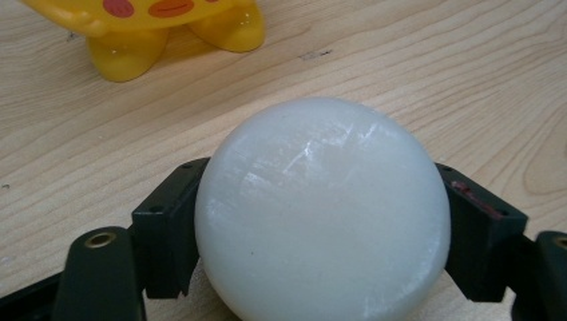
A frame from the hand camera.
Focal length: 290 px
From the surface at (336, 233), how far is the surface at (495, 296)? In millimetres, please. Roughly 41 mm
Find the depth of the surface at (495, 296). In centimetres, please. Roughly 6.8 cm
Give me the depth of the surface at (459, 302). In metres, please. Roughly 0.101 m
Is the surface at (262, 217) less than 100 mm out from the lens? Yes
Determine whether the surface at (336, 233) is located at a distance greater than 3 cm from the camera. Yes
